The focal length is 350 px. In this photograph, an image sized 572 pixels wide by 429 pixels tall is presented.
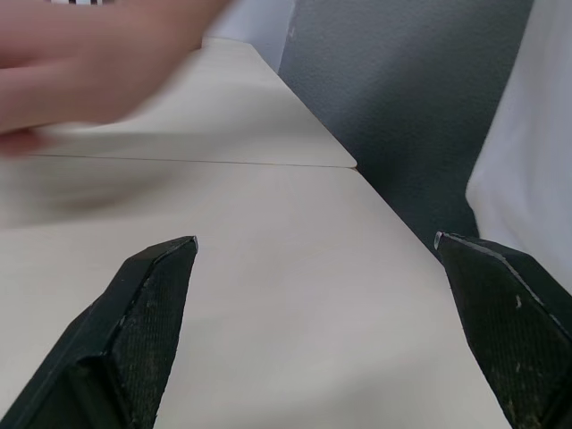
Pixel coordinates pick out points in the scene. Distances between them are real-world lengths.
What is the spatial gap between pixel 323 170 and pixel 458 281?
248 mm

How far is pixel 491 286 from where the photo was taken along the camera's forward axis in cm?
7.6

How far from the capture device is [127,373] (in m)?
0.061

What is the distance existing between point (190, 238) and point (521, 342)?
82 millimetres

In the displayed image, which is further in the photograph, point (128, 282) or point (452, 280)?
point (452, 280)

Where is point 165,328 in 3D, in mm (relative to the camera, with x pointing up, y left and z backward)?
(-25, 26, -78)

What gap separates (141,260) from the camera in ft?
0.247

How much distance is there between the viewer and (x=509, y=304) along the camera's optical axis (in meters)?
0.070

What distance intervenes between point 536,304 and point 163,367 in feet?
0.248

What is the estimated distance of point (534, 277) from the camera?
2.69 inches

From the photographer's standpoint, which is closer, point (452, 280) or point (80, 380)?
point (80, 380)

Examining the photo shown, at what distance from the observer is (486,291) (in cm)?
7.8

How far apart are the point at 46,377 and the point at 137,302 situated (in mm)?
17

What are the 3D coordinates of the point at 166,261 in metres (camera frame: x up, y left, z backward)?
(-0.011, 0.026, -0.079)

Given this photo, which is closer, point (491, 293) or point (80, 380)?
point (80, 380)

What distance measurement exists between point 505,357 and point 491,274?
0.017m

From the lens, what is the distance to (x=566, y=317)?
60 millimetres

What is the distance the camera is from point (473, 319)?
83 mm

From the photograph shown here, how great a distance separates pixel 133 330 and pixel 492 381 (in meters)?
0.075

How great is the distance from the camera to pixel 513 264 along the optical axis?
7.2cm

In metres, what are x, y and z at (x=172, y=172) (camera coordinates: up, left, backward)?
(0.032, 0.081, -0.264)
